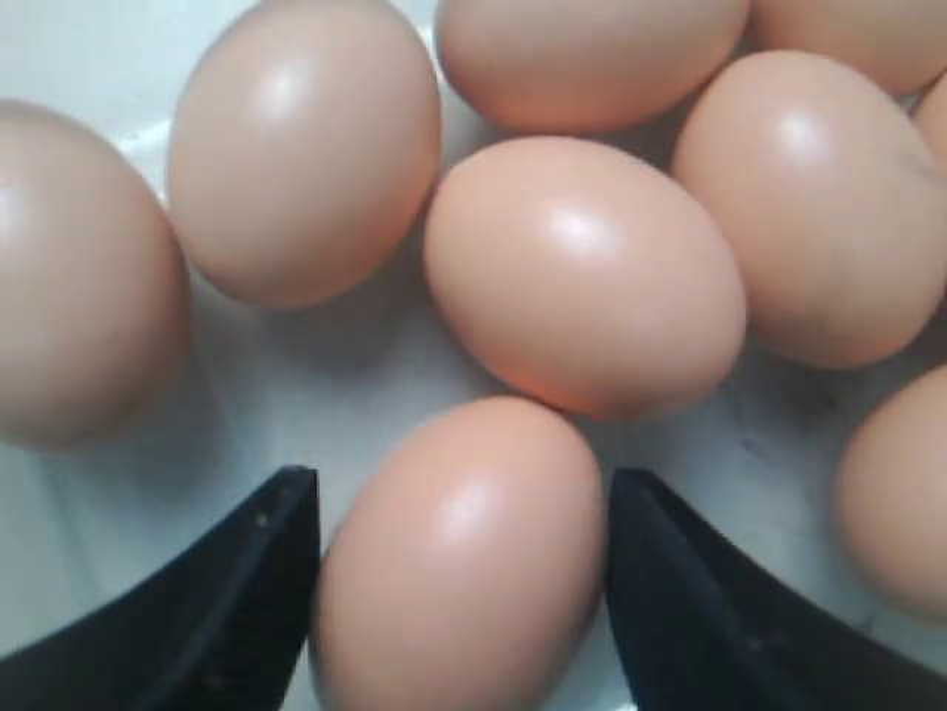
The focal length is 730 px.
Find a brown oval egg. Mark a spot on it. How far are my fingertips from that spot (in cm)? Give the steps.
Where the fingertips would meet: at (468, 518), depth: about 12.0 cm
Brown oval egg: at (304, 156), depth: about 10.5 cm
Ahead = object depth - fingertip depth = 10.5 - 12.0 = -1.5 cm
Right of the fingertips: about -2.3 cm
Down from the fingertips: about -5.6 cm
Total distance = sqrt(ahead^2 + right^2 + down^2) = sqrt((-1.5)^2 + (-2.3)^2 + (-5.6)^2) = 6.2 cm
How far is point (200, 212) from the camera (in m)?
0.11
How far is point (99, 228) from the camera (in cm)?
10.5
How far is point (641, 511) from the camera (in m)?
0.10
